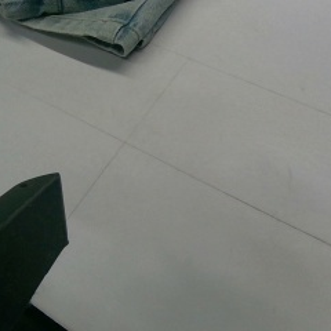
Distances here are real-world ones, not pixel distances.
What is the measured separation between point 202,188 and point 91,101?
0.107 m

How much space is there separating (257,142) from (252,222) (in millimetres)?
58

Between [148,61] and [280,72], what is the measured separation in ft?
0.348

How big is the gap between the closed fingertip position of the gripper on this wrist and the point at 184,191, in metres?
0.079

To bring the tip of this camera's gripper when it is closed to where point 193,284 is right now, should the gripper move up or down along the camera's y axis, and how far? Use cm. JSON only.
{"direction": "down", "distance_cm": 5.7}

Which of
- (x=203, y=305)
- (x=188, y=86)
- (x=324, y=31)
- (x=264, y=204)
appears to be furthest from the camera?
(x=324, y=31)

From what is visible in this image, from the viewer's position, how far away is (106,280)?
168 mm

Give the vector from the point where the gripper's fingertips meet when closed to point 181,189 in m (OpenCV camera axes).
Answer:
(-0.004, 0.007, 0.079)

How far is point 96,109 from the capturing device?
0.731 ft

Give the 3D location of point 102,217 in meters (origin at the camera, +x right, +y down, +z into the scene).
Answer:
(-0.038, 0.032, 0.185)

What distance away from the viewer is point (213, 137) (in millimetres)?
208

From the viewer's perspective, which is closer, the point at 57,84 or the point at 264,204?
the point at 264,204

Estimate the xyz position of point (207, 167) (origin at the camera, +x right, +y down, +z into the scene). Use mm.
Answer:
(28, 1, 197)

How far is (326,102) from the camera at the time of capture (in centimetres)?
21.8

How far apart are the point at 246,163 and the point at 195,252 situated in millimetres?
69

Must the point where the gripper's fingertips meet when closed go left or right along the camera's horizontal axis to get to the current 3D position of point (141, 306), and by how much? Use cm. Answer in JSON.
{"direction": "left", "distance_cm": 2.7}

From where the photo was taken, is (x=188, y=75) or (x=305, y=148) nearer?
(x=305, y=148)

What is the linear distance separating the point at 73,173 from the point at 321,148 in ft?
0.555

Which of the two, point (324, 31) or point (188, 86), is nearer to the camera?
point (188, 86)

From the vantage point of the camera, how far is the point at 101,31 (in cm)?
22.1

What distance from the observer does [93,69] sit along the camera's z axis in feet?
0.793

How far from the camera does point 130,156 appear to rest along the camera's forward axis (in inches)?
8.02

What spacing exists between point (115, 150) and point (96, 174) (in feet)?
0.067

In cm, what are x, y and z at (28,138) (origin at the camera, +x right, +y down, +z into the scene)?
(-9.6, -1.9, 21.4)

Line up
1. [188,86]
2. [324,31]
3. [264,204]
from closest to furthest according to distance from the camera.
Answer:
[264,204], [188,86], [324,31]

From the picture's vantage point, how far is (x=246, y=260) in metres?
0.169

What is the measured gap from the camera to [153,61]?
243 millimetres
